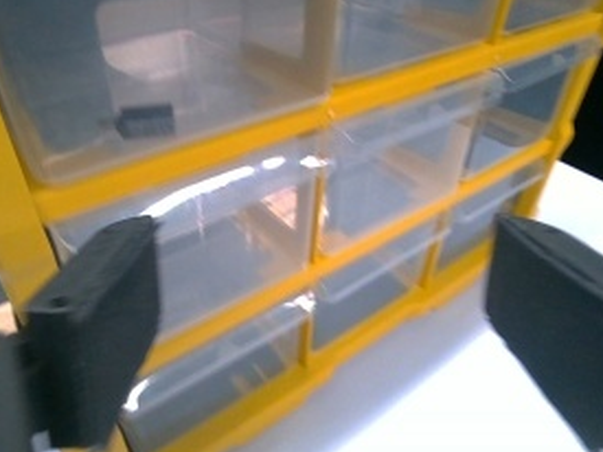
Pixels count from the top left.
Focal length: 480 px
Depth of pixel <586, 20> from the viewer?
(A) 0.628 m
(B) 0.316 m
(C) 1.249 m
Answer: (B) 0.316 m
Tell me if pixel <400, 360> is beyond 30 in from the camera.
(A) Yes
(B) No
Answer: (B) No
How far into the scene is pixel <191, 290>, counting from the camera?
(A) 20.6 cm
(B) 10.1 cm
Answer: (A) 20.6 cm
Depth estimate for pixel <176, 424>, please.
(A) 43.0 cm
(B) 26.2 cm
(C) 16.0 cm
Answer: (B) 26.2 cm
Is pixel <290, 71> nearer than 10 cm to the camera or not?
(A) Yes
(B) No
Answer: (B) No
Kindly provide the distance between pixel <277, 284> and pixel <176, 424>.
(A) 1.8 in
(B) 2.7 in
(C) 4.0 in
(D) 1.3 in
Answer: (C) 4.0 in
